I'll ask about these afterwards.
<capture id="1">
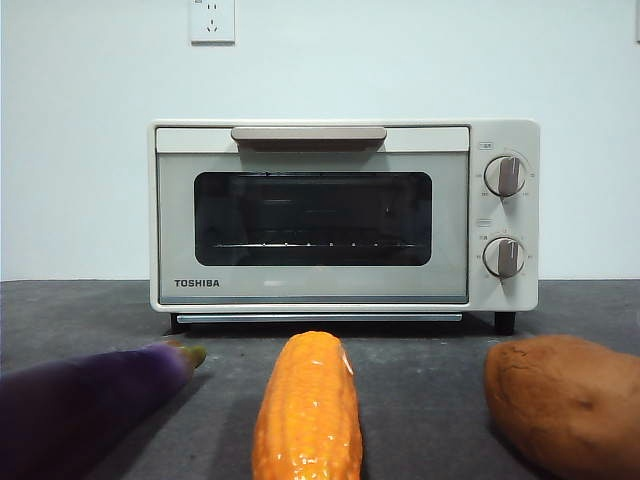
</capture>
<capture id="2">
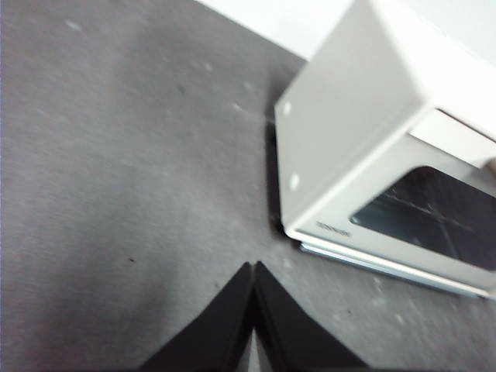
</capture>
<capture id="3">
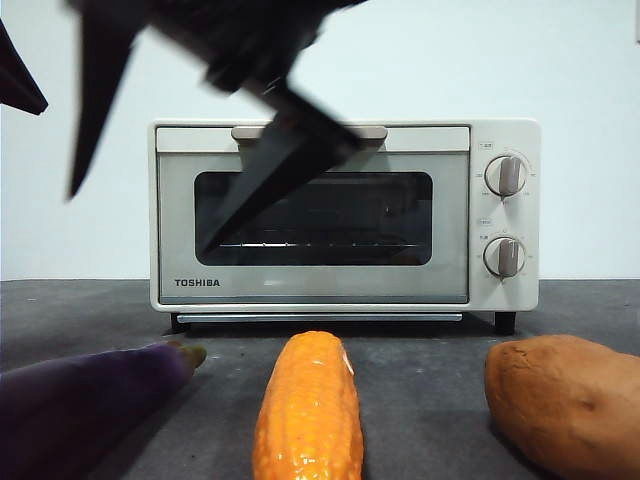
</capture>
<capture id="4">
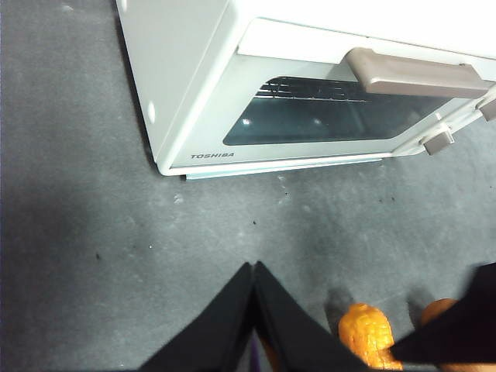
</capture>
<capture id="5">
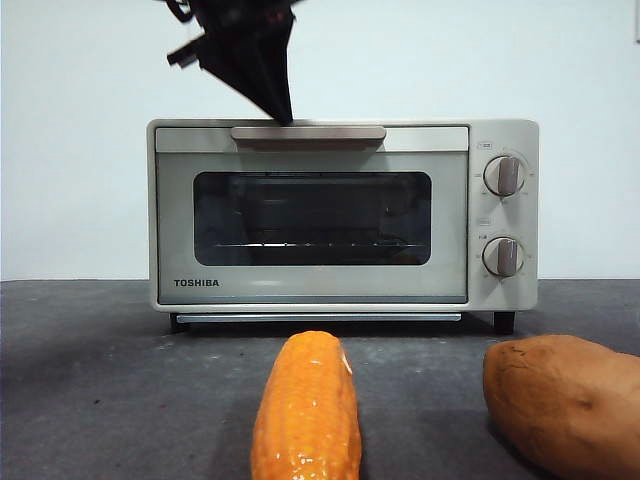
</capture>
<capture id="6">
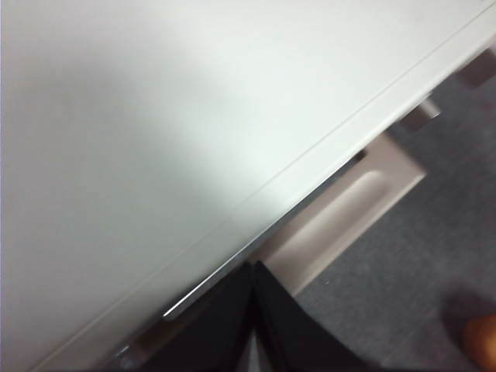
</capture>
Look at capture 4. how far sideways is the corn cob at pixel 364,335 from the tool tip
right 9.7 centimeters
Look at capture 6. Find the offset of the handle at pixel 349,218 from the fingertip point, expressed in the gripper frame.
right 3.7 centimeters, up 0.9 centimeters, forward 2.4 centimeters
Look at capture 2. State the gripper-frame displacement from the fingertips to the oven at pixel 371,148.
right 8.7 centimeters, up 0.5 centimeters, forward 15.3 centimeters
